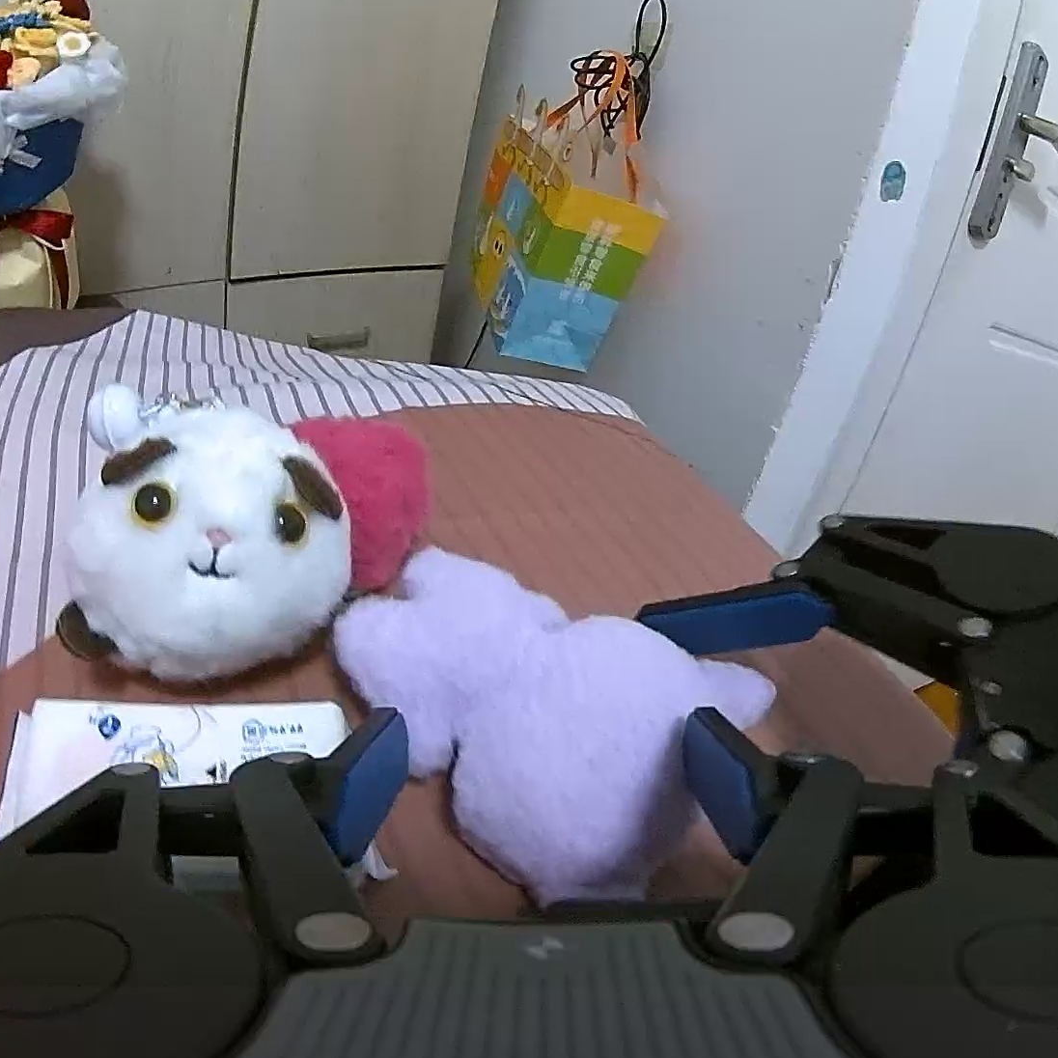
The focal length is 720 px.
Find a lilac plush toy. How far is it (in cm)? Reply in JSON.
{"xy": [561, 719], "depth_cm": 15.6}
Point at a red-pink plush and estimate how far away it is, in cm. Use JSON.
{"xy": [378, 466], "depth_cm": 21.4}
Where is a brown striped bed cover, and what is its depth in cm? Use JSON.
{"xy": [556, 488], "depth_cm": 30.7}
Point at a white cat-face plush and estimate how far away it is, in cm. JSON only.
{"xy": [207, 549], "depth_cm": 14.4}
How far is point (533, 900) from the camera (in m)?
0.15
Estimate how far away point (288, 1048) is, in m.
0.04
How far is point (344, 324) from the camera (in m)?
1.00
